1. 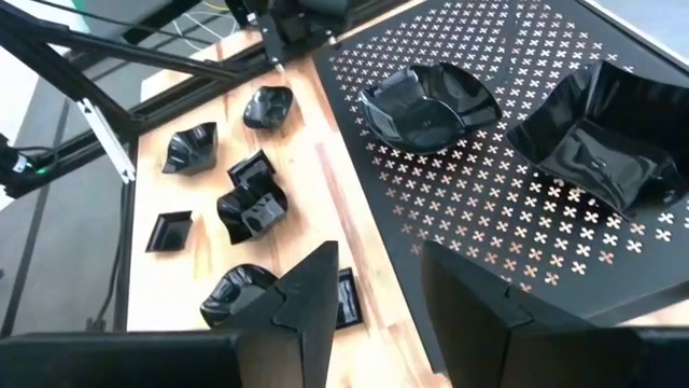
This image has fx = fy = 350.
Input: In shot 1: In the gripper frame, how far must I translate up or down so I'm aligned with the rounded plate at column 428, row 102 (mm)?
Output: 29 up
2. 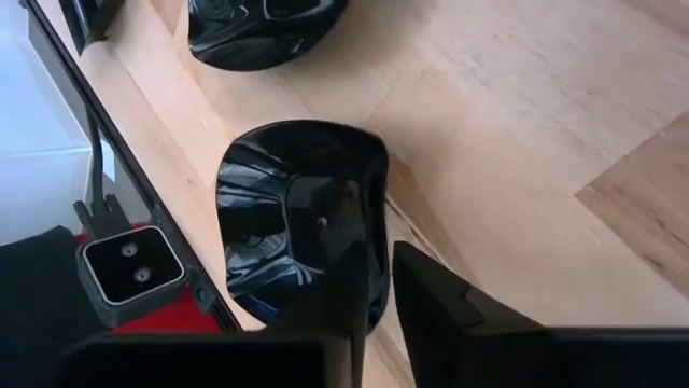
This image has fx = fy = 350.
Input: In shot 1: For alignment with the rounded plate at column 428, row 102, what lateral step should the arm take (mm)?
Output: 44 to the right
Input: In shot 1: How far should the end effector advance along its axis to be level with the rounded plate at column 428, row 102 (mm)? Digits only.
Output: 164
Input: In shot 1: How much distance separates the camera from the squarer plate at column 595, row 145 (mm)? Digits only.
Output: 224
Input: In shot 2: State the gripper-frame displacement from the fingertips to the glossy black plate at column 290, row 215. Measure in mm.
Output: 32 to the left, 5 up, 16 forward
